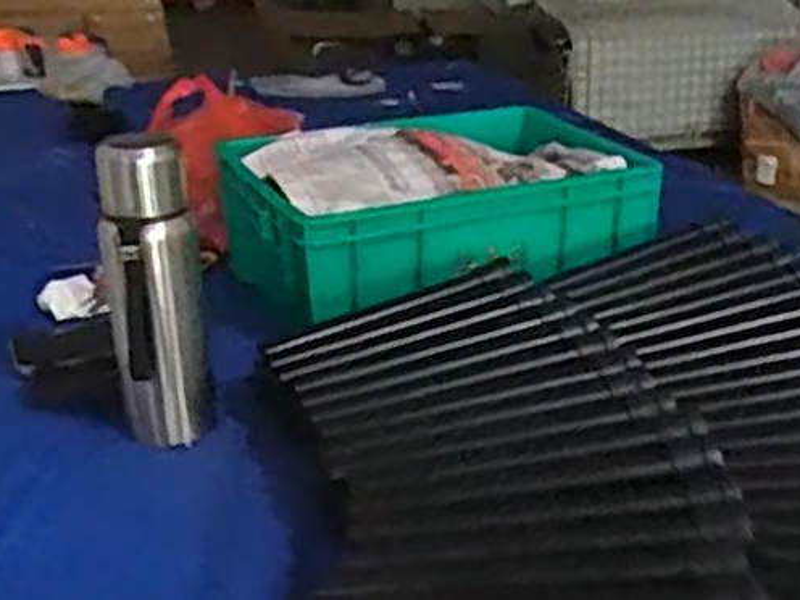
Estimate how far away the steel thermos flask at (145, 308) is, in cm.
84.0
